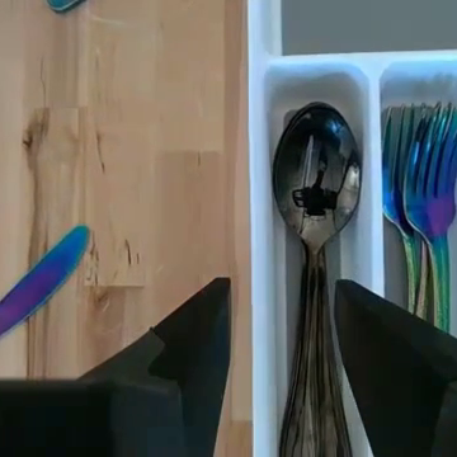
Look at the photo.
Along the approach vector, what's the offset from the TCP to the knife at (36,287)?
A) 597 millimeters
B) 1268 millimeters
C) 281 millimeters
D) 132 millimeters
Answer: D) 132 millimeters
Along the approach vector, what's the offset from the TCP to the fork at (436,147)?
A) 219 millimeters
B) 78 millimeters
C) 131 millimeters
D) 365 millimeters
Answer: C) 131 millimeters
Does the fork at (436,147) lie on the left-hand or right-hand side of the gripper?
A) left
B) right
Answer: B) right
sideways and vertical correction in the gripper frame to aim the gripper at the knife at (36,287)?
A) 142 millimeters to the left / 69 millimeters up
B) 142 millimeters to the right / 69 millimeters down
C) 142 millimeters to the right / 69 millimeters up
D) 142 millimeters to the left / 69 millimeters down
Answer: D) 142 millimeters to the left / 69 millimeters down
